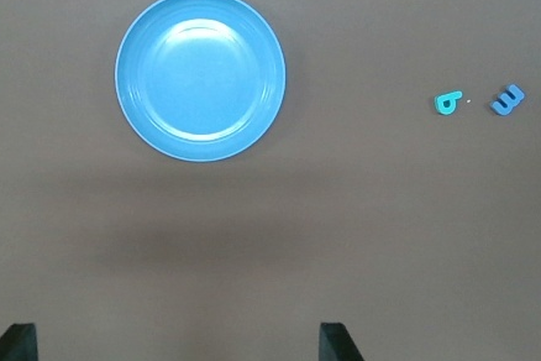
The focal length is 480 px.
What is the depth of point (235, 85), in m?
0.57
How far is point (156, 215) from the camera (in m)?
0.61
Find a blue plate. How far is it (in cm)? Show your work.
Pixel: (200, 74)
Opposite edges: (139, 15), (260, 136)
Apparent span = sqrt((260 - 139)^2 + (136 - 15)^2) = 171 px
Actual span: about 19.7 cm
Distance from the camera = focal length * actual span / apparent span = 480 * 19.7 / 171 = 55.3 cm
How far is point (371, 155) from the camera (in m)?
0.60
